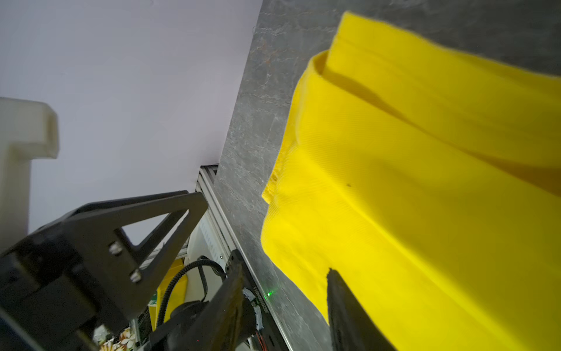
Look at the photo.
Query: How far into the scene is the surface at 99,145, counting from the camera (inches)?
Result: 14.0 in
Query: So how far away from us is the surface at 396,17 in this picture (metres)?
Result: 0.155 m
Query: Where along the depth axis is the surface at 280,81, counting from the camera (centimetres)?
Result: 25.8 cm
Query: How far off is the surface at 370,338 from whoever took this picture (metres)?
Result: 0.060 m
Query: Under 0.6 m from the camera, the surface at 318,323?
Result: Yes
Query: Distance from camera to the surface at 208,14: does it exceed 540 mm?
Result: No
